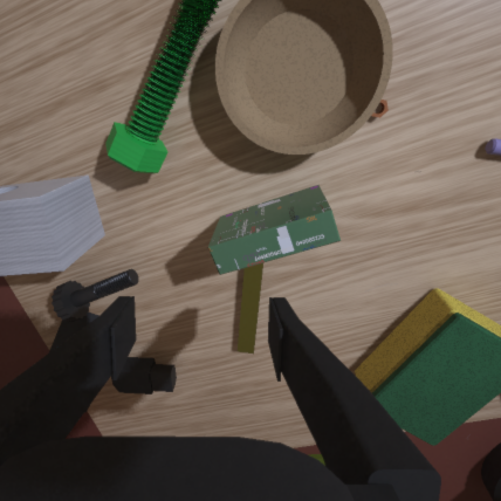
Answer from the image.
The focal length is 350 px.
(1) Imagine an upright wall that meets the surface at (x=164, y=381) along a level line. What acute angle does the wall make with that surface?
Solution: Approx. 89°
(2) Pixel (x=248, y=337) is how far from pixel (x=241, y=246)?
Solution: Approx. 103 millimeters
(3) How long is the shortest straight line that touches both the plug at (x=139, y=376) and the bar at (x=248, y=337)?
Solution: Approx. 54 millimeters
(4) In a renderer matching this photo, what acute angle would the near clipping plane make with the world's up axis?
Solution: Approx. 65°
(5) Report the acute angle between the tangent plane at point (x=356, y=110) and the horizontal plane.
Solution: Approx. 67°
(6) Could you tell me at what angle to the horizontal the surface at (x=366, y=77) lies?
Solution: Approx. 61°
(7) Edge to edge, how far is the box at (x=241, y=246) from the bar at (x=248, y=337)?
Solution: Approx. 14 millimeters
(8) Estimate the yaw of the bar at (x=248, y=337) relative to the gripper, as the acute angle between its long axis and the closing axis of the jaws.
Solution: Approx. 87°
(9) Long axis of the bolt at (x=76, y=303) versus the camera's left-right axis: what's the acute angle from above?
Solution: Approx. 24°
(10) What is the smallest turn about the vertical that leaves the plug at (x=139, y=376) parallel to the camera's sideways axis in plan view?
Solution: Approx. 2°
